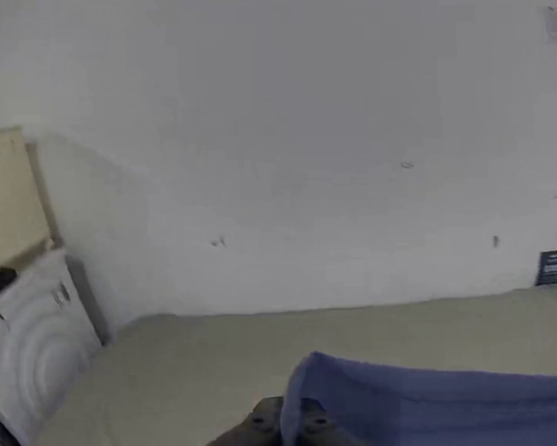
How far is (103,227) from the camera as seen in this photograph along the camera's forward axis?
3.888ft

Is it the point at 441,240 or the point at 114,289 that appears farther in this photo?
the point at 114,289

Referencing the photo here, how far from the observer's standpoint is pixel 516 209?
3.183 feet

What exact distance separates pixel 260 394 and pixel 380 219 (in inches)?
25.92

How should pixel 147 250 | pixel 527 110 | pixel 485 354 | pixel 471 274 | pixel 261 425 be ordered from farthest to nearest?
pixel 147 250
pixel 471 274
pixel 527 110
pixel 485 354
pixel 261 425

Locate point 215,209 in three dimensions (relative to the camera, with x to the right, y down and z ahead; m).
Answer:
(-0.214, -0.047, 1.110)

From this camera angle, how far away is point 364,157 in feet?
3.276

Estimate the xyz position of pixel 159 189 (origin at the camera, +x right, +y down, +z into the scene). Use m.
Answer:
(-0.416, -0.124, 1.113)

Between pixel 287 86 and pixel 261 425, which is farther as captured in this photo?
pixel 287 86

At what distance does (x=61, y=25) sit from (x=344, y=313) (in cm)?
151.9

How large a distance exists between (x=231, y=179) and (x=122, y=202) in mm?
438

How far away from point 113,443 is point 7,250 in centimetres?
73.0

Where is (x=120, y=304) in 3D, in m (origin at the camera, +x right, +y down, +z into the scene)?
(-0.682, 0.332, 1.286)

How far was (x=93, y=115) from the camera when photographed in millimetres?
1055

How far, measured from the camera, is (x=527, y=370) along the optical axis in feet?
2.088

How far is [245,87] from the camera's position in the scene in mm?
980

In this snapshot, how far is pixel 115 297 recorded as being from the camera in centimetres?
128.0

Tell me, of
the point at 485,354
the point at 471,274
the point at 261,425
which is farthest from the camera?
the point at 471,274

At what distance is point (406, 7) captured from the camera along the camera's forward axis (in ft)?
2.755

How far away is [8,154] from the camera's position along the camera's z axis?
35.78 inches

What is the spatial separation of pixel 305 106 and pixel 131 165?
24.82 inches

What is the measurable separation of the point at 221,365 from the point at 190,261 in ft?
1.414

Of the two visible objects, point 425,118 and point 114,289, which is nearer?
point 425,118
